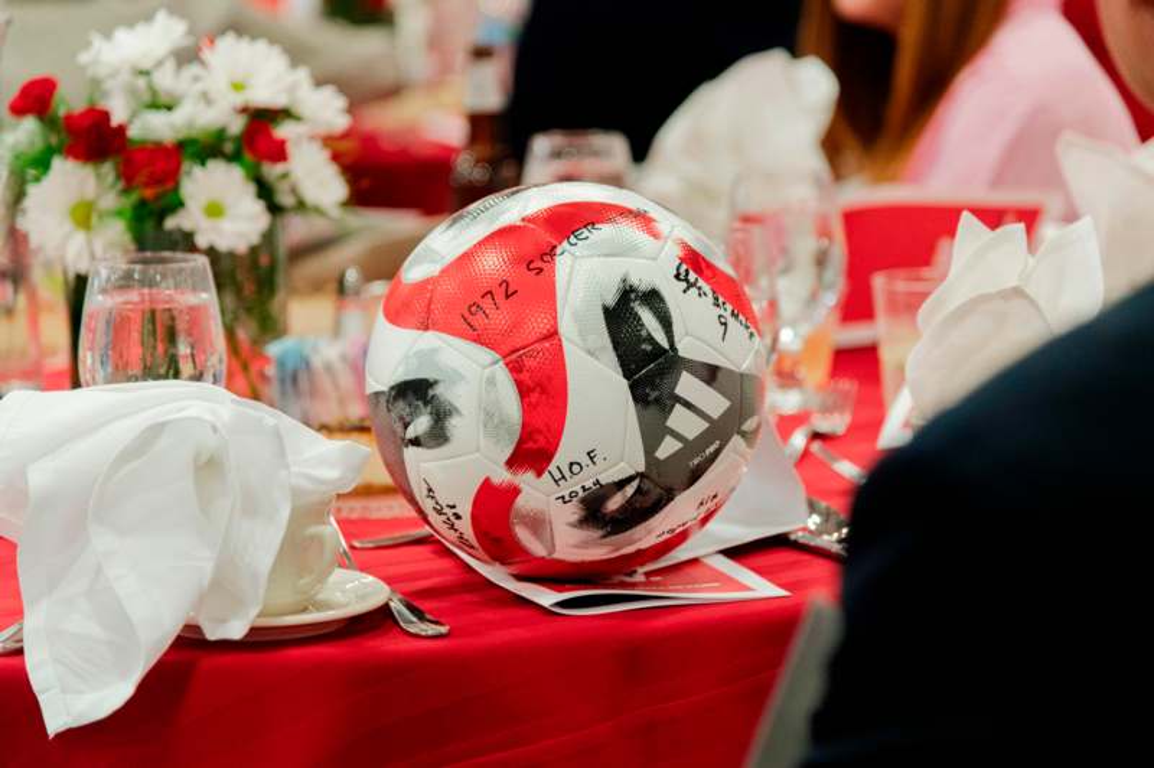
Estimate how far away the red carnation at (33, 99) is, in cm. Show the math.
Edge pixels: (9, 102), (54, 102)
True size parallel to the image plane ≈ 2.8 cm
Size in pixels = 54 - 9 = 45 px
Focal length ≈ 3590 px
Depth = focal length × true size / size in pixels = 3590 × 2.8 / 45 = 223.4 cm
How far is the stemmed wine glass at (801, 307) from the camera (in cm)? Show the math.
Edge pixels: (778, 171), (807, 407)
True size parallel to the image plane ≈ 15.7 cm
Size in pixels = √((807 - 778)² + (407 - 171)²) = 238 px
Depth = focal length × true size / size in pixels = 3590 × 15.7 / 238 = 236.8 cm
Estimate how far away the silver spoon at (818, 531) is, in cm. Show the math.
Edge pixels: (790, 533), (843, 556)
True size parallel to the image plane ≈ 3.3 cm
Size in pixels = √((843 - 790)² + (556 - 533)²) = 58 px
Depth = focal length × true size / size in pixels = 3590 × 3.3 / 58 = 204.3 cm
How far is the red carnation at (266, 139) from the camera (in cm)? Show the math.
Edge pixels: (241, 142), (286, 142)
True size parallel to the image plane ≈ 2.8 cm
Size in pixels = 286 - 241 = 45 px
Depth = focal length × true size / size in pixels = 3590 × 2.8 / 45 = 223.4 cm
